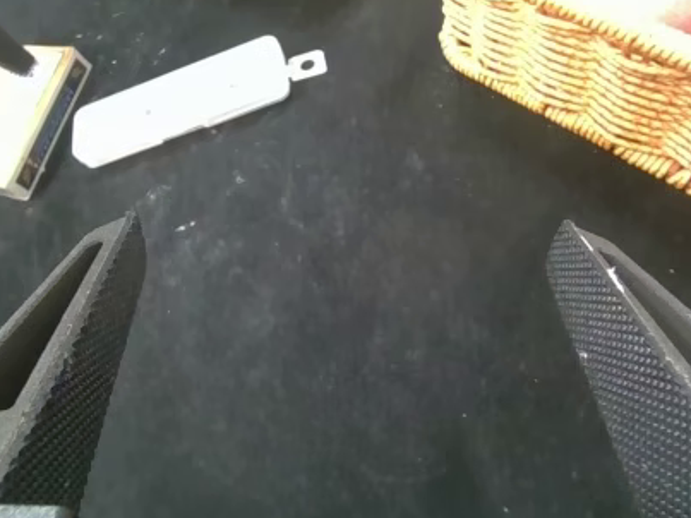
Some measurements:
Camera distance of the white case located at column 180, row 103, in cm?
29.4 centimeters

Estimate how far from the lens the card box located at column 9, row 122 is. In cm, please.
31.5 centimeters

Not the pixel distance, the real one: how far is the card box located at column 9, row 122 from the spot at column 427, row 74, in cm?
24.2 centimeters

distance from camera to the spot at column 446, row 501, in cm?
19.8 centimeters

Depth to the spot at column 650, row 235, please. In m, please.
0.216 meters

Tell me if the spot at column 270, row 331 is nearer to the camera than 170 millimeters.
no

